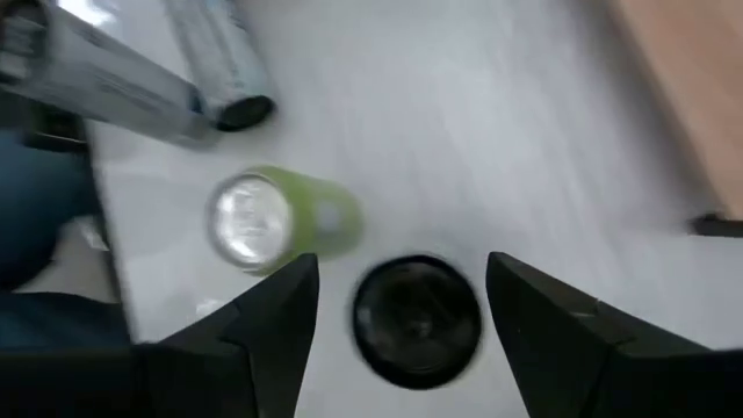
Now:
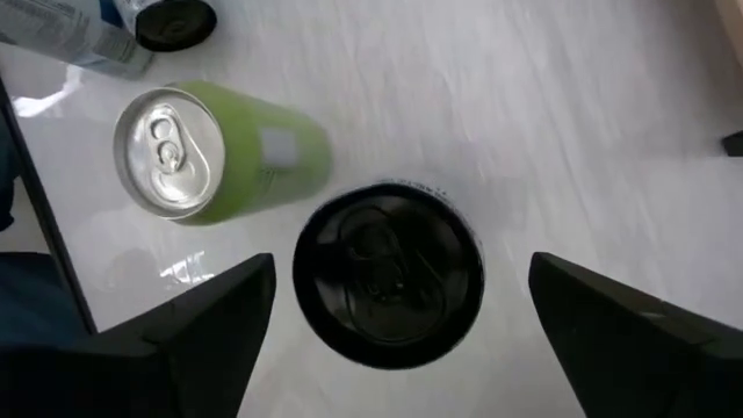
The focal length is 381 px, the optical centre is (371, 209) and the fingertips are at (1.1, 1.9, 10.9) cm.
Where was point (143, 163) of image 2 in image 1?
[226, 227]
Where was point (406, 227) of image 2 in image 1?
[428, 285]
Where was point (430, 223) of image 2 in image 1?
[445, 283]
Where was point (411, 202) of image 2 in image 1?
[432, 268]
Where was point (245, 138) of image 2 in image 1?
[304, 211]
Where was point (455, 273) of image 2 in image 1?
[466, 319]
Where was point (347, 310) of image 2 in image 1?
[385, 344]
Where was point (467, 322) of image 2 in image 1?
[467, 356]
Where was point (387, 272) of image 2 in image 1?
[413, 315]
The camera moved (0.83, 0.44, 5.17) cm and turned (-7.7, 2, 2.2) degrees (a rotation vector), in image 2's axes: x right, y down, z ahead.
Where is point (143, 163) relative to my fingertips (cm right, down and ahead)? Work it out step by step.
In image 1: (226, 227)
Lens distortion: small
Without the rotation = (226, 227) rotated by (7.7, -2, -2.2) degrees = (210, 182)
Parallax in x = 210 - 143 = 67 px
Pixels from centre = 210 - 371 = -161 px
Depth = (focal length * move right - pixels from centre * move ahead) / parallax = (381 * 0.83 - (-161) * 5.17) / 67 = (316.23 - (-832.37)) / 67 = 1148.6 / 67 = 17.1 cm
Right of the camera = (x - centre x) * depth / focal length = (143 - 371) * 17.1 / 381 = -10.2 cm
Down from the camera = (y - centre y) * depth / focal length = (163 - 209) * 17.1 / 381 = -2.1 cm
Offset = (right, down, depth) - fingertips = (-10.2, -2.1, 17.1) - (1.1, 1.9, 10.9) = (-11.3, -4.0, 6.2) cm
Between the fingers? no
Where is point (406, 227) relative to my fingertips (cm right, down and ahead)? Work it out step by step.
In image 1: (428, 285)
Lens distortion: small
Without the rotation = (428, 285) rotated by (7.7, -2, -2.2) degrees = (415, 231)
Parallax in x = 415 - 406 = 9 px, too small to triangulate
Estimated depth: about 10.6 cm
Right of the camera = (x - centre x) * depth / focal length = (406 - 371) * 10.6 / 381 = 1.0 cm
Down from the camera = (y - centre y) * depth / focal length = (227 - 209) * 10.6 / 381 = 0.5 cm
Offset = (right, down, depth) - fingertips = (1.0, 0.5, 10.6) - (1.1, 1.9, 10.9) = (-0.1, -1.4, -0.3) cm
Between the fingers? maybe
